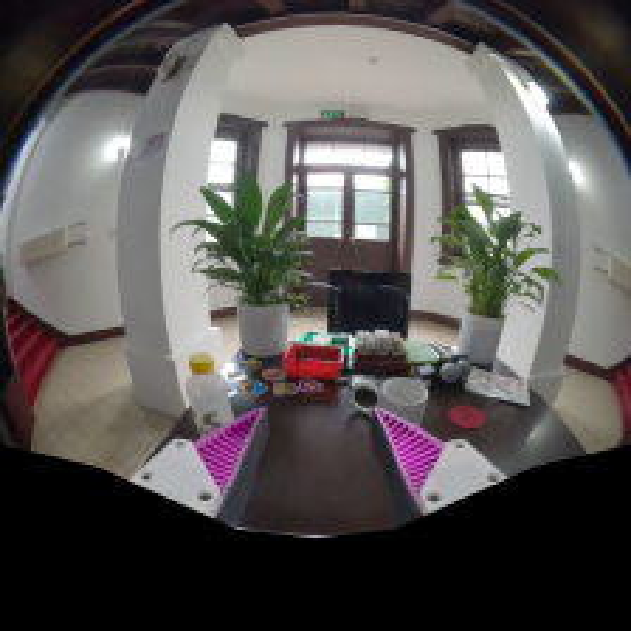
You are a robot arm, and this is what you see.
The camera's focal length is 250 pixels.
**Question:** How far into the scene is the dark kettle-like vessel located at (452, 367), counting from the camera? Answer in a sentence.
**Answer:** The dark kettle-like vessel located at (452, 367) lies at roughly 21.1 inches from the camera.

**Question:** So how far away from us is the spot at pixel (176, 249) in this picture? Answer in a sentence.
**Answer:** The spot at pixel (176, 249) appears at a camera distance of 46.7 inches.

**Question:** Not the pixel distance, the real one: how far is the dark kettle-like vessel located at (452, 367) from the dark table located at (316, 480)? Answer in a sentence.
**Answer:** The distance separating the dark kettle-like vessel located at (452, 367) and the dark table located at (316, 480) is roughly 16.6 inches.

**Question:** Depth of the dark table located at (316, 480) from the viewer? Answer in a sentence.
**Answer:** Seen from the camera, the dark table located at (316, 480) lies at a depth of 12.2 inches.

